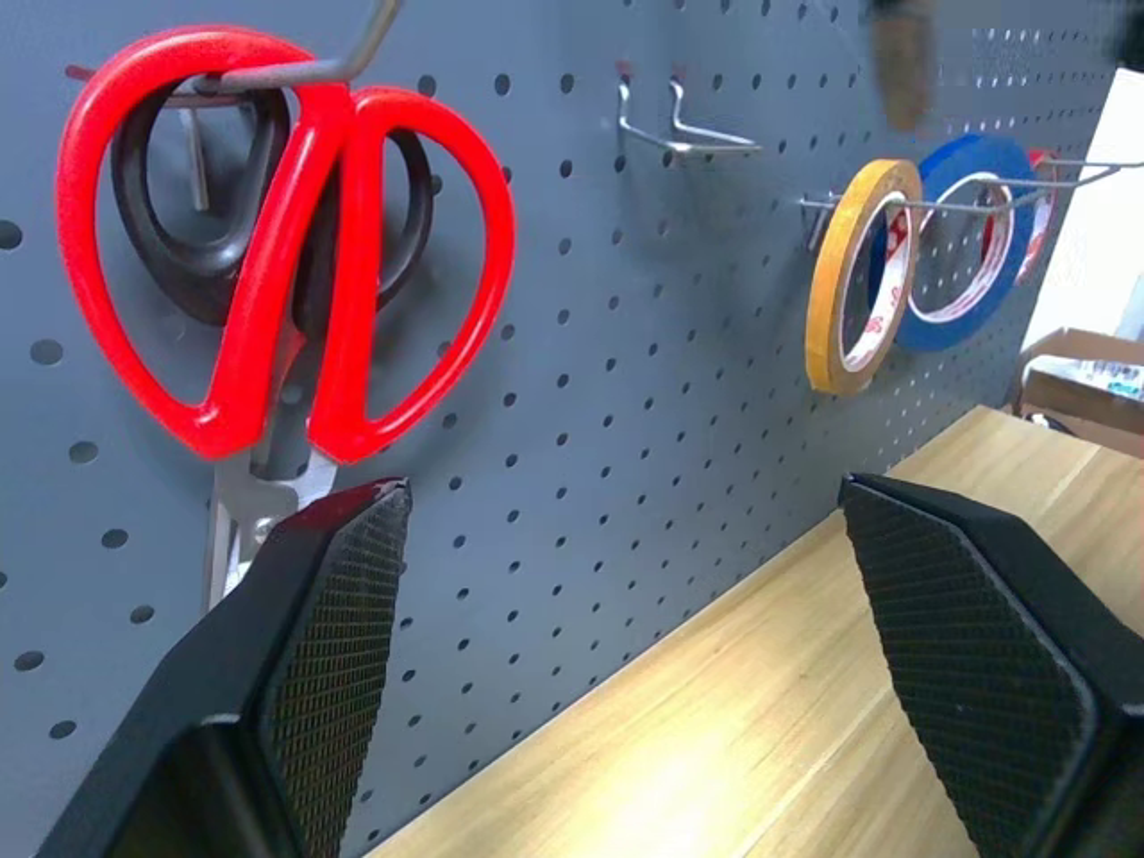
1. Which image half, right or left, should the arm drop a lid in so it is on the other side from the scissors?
right
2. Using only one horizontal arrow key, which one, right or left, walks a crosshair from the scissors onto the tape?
right
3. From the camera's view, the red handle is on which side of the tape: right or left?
left
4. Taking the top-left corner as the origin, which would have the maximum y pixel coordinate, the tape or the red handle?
the red handle
